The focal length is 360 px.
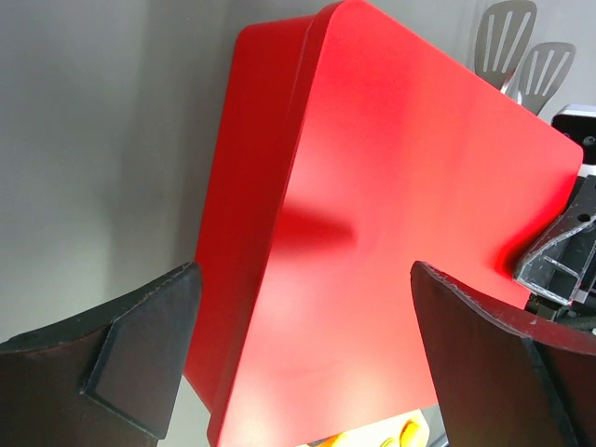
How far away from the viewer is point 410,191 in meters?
0.174

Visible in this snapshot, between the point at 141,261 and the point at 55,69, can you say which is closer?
the point at 55,69

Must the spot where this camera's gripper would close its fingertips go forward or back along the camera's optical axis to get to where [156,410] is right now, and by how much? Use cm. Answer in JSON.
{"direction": "back", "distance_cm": 4.1}

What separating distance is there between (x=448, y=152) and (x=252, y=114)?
9.8 cm

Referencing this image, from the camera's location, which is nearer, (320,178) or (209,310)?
(320,178)

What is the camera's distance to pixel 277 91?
0.478 ft

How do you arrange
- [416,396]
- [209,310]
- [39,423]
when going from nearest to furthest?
1. [39,423]
2. [209,310]
3. [416,396]

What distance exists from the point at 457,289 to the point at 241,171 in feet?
0.330

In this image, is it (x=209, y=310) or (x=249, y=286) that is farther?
(x=209, y=310)

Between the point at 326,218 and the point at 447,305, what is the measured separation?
0.061 meters

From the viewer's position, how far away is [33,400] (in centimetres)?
6.2

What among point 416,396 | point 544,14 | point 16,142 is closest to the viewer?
point 16,142

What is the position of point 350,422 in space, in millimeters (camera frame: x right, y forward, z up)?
(27, 203, -111)

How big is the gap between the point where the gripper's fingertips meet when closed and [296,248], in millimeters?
10

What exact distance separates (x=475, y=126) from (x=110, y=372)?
0.620ft

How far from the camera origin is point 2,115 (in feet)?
0.421

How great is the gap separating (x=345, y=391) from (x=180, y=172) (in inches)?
5.55

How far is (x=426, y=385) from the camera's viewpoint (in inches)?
9.28

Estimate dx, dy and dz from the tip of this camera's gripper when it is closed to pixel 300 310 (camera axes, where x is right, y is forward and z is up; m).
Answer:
(-0.002, 0.008, -0.018)

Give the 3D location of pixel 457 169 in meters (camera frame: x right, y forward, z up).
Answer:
(0.081, 0.189, 0.028)

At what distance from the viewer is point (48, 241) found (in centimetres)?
14.9

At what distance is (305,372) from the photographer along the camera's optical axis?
0.560ft

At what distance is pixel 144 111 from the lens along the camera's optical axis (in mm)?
158

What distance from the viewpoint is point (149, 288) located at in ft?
0.375

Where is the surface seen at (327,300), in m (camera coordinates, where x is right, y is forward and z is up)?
(0.011, 0.165, -0.034)

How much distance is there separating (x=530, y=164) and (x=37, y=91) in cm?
25.8

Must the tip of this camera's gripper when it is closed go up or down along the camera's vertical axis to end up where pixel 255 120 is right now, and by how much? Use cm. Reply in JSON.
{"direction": "up", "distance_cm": 6.4}
